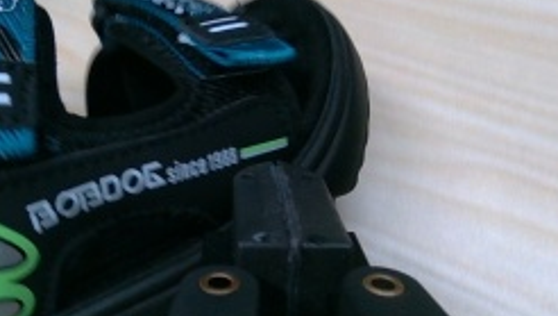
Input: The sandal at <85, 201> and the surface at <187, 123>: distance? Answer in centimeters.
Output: 2.8 cm
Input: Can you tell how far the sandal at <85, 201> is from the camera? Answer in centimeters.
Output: 10.0 cm
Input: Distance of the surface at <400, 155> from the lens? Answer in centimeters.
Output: 17.3 cm
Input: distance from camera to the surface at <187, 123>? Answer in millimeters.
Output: 96 mm
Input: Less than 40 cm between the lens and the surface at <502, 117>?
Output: yes
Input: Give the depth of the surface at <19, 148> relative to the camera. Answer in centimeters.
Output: 9.2 cm
